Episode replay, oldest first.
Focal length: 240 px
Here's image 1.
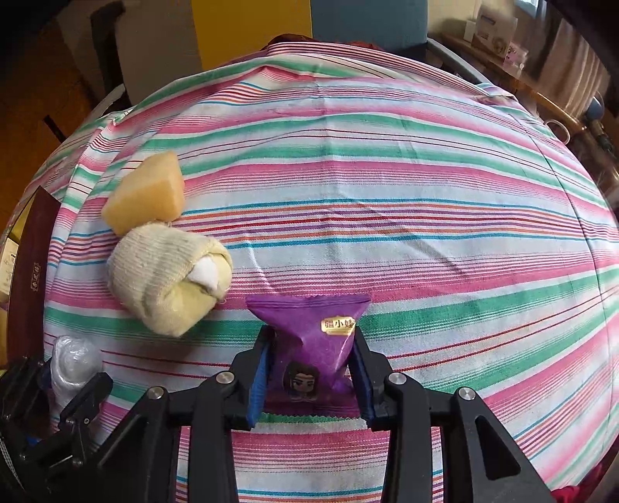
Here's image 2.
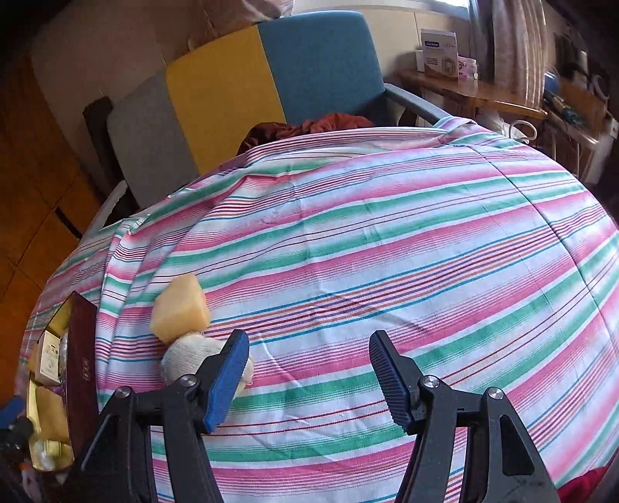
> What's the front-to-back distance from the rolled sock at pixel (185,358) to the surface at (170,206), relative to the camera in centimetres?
17.6 cm
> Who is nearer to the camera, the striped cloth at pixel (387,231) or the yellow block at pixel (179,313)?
The yellow block
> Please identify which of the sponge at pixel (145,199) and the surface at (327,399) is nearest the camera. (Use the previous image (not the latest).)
The surface at (327,399)
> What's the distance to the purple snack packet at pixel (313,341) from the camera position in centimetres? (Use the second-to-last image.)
9.0 cm
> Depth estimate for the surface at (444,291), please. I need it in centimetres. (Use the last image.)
18.6 cm
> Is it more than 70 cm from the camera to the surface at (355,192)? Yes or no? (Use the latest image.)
No
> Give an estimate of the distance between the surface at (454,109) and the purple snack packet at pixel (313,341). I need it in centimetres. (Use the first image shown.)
31.1 cm
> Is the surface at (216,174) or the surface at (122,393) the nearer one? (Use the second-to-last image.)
The surface at (122,393)
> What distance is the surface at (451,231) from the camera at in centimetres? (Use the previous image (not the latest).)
14.2 cm
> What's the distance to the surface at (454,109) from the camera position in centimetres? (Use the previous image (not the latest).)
20.3 cm
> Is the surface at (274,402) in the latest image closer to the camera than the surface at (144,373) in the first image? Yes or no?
No
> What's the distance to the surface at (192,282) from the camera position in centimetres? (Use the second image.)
21.1 cm
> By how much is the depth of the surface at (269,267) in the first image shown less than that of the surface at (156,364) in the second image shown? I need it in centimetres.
6.1 cm
